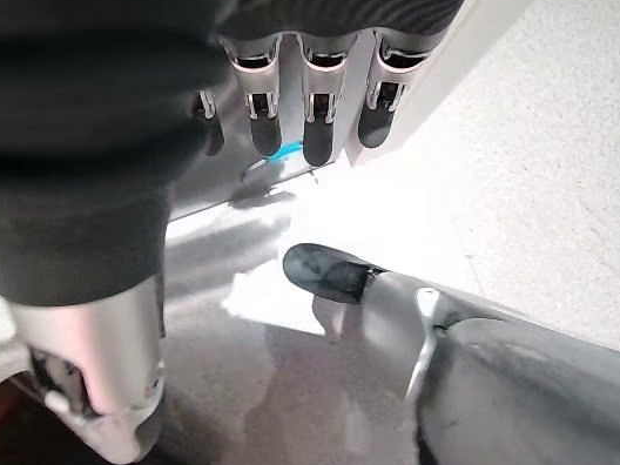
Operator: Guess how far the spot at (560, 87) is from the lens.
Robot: 605 millimetres
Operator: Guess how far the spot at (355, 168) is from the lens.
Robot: 581 millimetres
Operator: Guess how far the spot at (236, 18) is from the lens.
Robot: 75 millimetres
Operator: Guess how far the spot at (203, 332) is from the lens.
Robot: 534 millimetres
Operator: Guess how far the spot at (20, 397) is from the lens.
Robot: 428 millimetres
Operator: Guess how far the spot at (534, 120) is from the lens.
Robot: 598 millimetres
